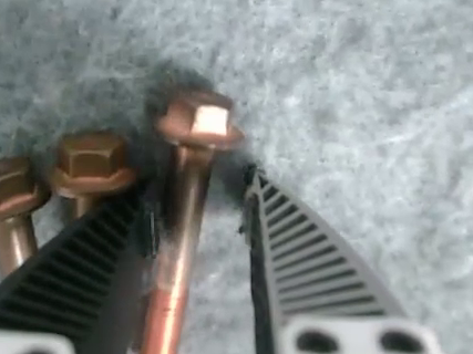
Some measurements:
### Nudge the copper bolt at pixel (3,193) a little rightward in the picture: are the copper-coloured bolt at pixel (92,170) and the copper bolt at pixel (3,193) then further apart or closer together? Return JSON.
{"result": "closer together"}

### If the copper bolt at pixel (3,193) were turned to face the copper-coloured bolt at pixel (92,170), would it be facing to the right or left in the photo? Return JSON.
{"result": "right"}

